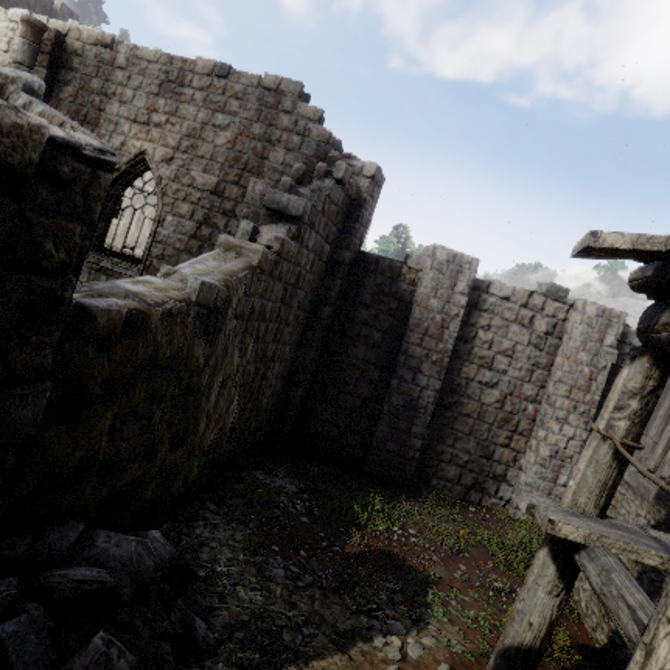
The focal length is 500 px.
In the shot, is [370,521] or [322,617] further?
[370,521]

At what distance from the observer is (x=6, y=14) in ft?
47.7

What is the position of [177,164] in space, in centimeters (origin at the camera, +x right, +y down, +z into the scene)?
(-415, -456, 1337)

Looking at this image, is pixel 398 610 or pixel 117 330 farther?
pixel 398 610

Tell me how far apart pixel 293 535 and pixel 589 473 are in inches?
210

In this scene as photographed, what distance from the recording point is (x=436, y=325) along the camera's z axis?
511 inches

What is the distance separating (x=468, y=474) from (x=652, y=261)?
10.1m

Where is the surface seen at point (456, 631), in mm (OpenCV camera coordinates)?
(1736, 4223, 7045)

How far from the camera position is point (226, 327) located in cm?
797

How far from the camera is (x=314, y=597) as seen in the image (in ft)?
22.8

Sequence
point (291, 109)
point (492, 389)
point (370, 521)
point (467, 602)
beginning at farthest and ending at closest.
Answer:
point (492, 389) → point (291, 109) → point (370, 521) → point (467, 602)

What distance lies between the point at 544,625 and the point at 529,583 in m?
0.39

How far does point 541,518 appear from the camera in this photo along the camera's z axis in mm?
4487

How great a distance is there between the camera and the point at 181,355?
6.93m

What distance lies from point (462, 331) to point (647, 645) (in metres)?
10.9

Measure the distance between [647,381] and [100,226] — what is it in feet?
45.5

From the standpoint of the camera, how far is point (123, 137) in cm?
1378

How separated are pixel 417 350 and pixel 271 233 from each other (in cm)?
563

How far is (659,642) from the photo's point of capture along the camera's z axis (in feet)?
9.05

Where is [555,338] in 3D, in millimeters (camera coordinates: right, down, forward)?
(6070, 74, 13415)

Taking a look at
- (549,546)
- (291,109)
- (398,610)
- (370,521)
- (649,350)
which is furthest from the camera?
(291,109)

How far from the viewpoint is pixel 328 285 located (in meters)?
12.2

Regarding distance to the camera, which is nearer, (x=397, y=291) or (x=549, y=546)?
(x=549, y=546)
